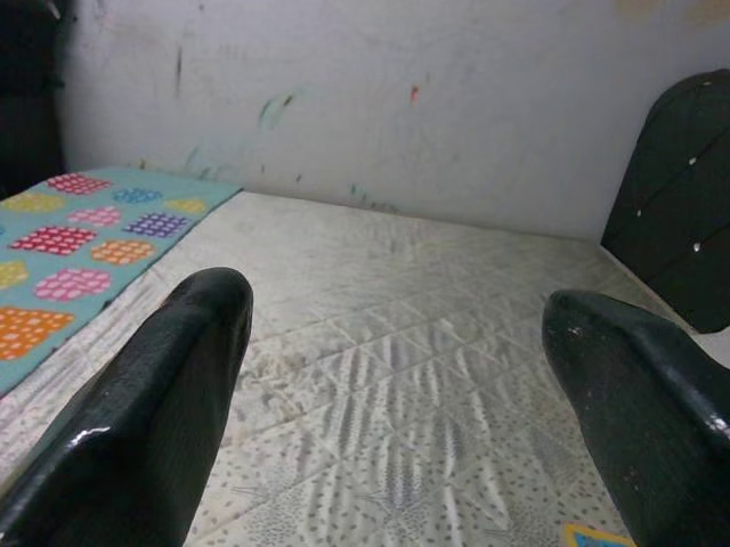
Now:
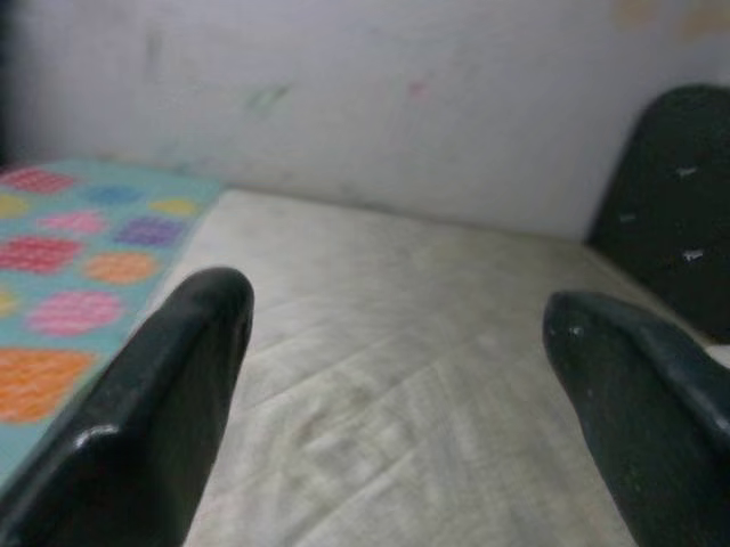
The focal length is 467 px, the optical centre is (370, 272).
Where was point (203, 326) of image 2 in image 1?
on the gripper
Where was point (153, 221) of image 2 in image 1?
[163, 216]
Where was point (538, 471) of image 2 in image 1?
[449, 437]
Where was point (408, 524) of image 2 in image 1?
[296, 466]
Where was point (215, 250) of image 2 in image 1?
[210, 240]
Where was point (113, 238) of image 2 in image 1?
[122, 229]
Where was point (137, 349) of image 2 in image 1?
on the gripper
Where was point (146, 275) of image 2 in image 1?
[141, 258]
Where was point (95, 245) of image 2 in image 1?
[106, 234]
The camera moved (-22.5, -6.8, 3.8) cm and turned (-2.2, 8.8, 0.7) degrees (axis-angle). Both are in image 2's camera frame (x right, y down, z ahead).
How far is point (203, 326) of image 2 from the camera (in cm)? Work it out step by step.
Same point in image 1: it moves with the camera, so can't triangulate
Depth by eye ~ 7.4 cm
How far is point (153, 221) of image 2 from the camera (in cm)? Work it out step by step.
Same point in image 1: (163, 216)
Lens distortion: small
Corrected for the turn = (163, 216) rotated by (2.2, -8.8, -0.7) degrees = (68, 195)
Shift in x = 68 - 153 = -85 px
Pixels from centre = 68 - 370 = -302 px
Depth = (focal length * move right - pixels from centre * move ahead) / shift = (467 * (-22.5) - (-302) * 3.8) / (-85) = (-10507.5 - (-1147.6)) / (-85) = -9359.9 / (-85) = 110.1 cm
